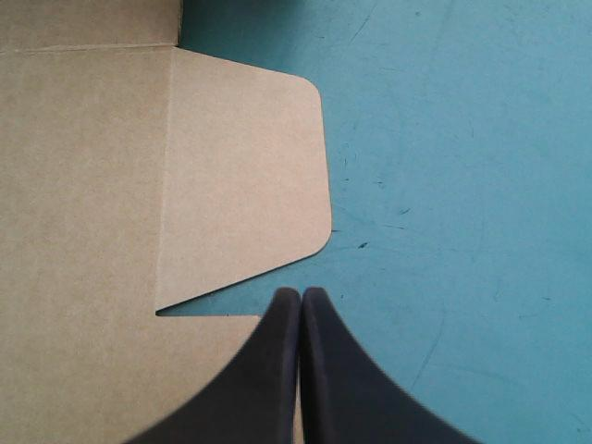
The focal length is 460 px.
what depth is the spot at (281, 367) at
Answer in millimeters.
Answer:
81
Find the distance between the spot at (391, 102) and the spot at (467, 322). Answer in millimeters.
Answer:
145
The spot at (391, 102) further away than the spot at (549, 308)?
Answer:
Yes
